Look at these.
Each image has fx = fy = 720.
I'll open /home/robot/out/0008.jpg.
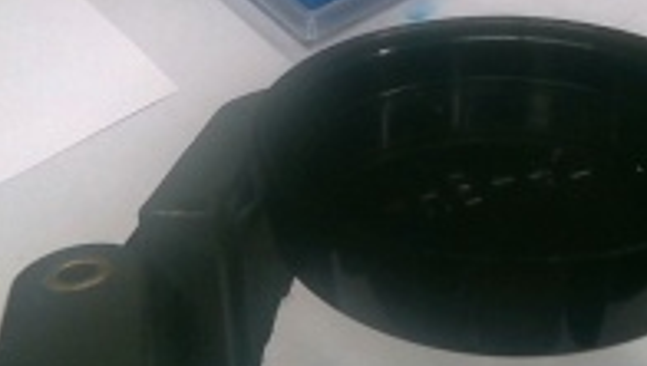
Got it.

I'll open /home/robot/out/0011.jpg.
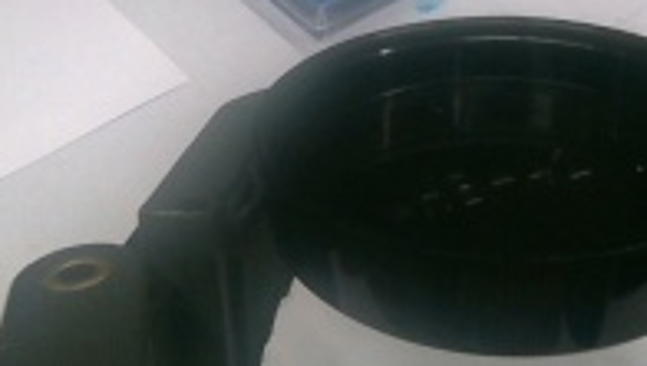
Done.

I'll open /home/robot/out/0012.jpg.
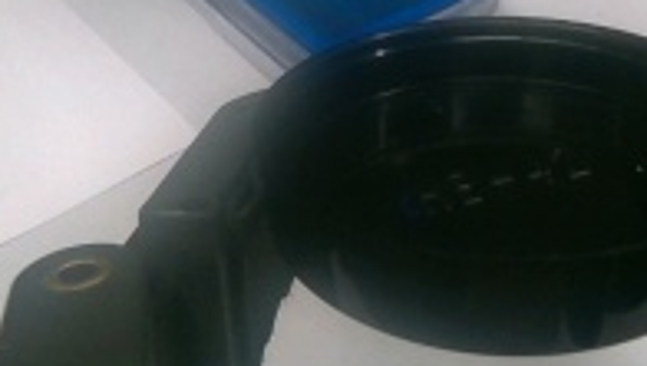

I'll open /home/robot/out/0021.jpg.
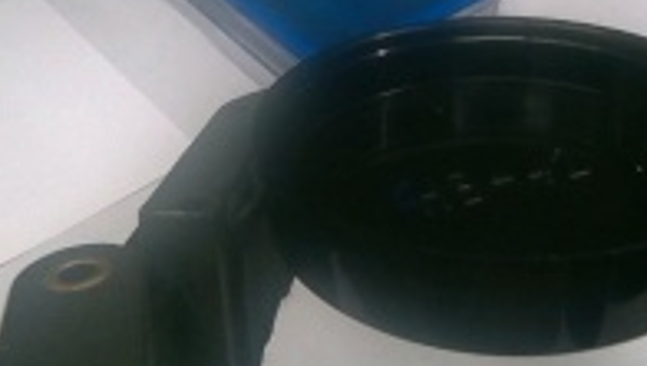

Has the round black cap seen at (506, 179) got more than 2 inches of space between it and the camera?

Yep.

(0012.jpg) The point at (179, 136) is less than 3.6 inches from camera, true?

Nope.

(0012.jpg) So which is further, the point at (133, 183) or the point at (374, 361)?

Of the point at (133, 183) and the point at (374, 361), the one sitting further away is the point at (133, 183).

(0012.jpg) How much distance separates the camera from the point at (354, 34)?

The image puts the point at (354, 34) at a depth of 9.0 inches.

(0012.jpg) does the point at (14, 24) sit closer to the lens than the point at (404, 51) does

Nope.

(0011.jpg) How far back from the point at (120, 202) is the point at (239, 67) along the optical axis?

The point at (239, 67) is farther from the camera than the point at (120, 202) by 1.1 inches.

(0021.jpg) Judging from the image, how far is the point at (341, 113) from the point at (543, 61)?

Measured point to point, the point at (341, 113) and the point at (543, 61) are 1.5 inches apart.

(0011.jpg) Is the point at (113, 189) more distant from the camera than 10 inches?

Nope.

